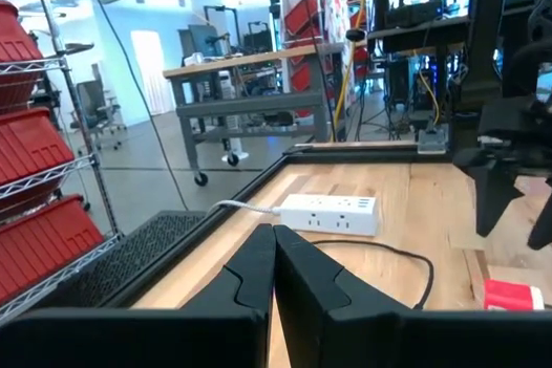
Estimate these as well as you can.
The lateral offset of the white power strip from the gripper fingertips is 12.2 cm to the right.
Taken left-right from the claw, the small red charger block located at (x=509, y=296) is located 20.8 cm to the right.
Only counting the approach direction, the white power strip is forward of the fingertip plane by 32.1 cm.
